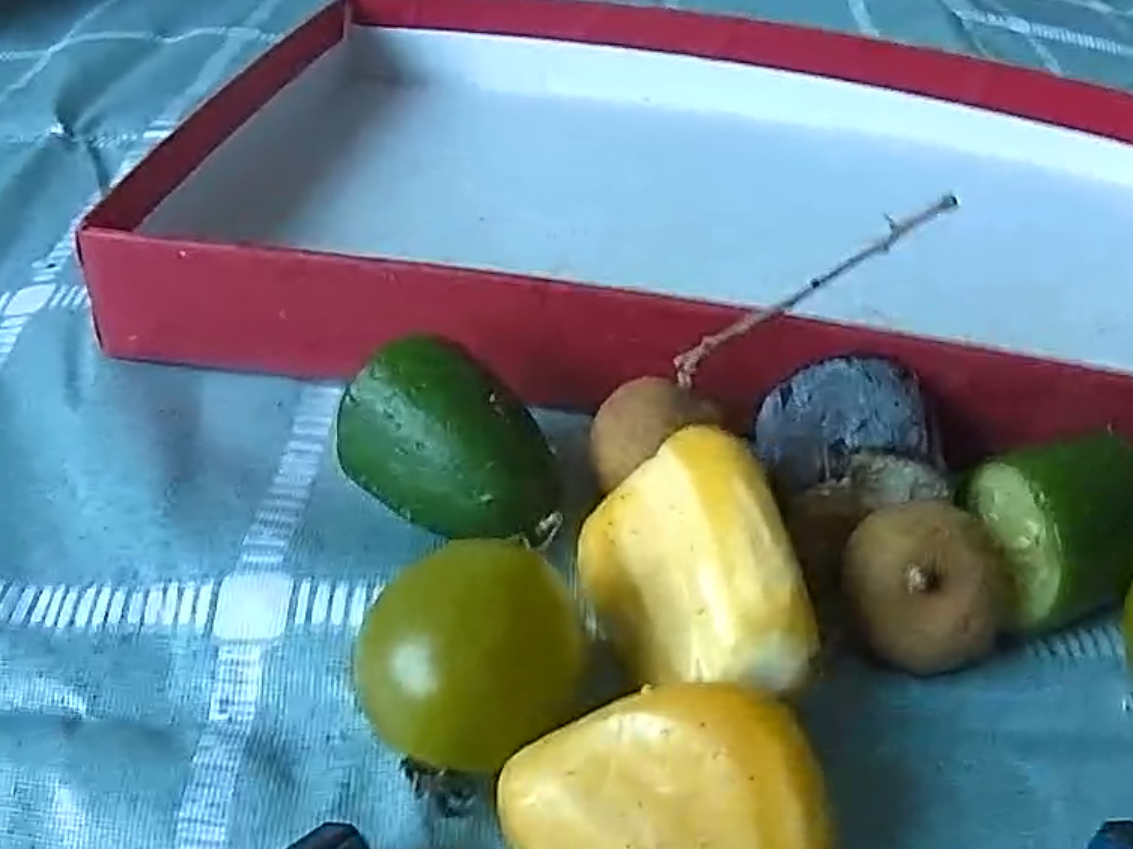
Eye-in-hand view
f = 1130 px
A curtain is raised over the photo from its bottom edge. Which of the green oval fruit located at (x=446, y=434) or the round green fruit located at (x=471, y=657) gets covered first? the round green fruit
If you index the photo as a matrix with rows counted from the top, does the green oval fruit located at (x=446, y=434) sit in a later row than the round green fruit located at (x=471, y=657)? no
